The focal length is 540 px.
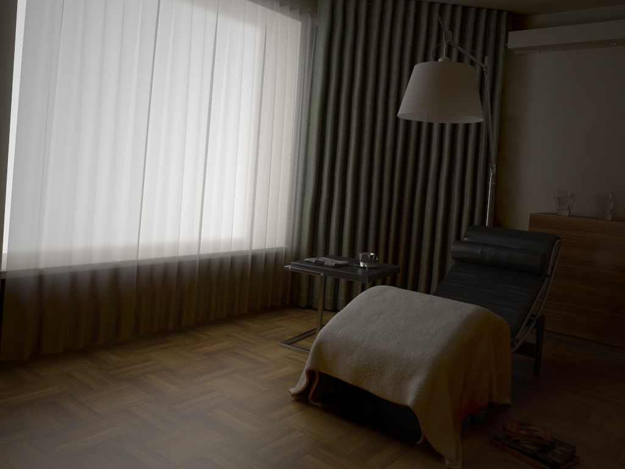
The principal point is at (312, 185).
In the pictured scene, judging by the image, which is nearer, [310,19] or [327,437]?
[327,437]

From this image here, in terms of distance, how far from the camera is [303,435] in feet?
7.24

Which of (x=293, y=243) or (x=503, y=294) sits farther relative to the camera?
(x=293, y=243)

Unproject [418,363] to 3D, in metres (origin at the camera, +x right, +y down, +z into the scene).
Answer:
(0.42, 0.71, 2.16)

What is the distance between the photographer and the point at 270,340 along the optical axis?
339cm

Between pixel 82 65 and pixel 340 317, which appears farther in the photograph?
pixel 82 65

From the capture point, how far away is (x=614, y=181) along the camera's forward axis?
13.0ft

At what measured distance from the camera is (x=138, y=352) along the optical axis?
3002 mm

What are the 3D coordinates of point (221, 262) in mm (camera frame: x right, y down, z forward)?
(-621, 524, 3671)

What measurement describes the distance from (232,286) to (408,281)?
1.47m

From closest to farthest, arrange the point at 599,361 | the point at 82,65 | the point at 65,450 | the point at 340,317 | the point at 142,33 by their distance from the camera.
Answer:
the point at 65,450
the point at 340,317
the point at 82,65
the point at 142,33
the point at 599,361

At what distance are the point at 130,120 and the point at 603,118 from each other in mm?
3350

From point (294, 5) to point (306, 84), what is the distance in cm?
61

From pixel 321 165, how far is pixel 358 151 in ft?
1.02

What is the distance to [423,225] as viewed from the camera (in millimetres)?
4362

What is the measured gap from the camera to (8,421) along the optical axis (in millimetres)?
2139

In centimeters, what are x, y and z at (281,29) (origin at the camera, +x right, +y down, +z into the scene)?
(-23, -115, 397)

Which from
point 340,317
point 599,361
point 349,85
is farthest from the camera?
point 349,85

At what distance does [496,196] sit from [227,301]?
2.38m

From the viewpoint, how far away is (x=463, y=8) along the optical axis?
14.2 feet

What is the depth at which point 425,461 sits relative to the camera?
2.07 m

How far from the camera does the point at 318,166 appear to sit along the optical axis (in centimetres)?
419

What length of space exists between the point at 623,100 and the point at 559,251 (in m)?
1.38
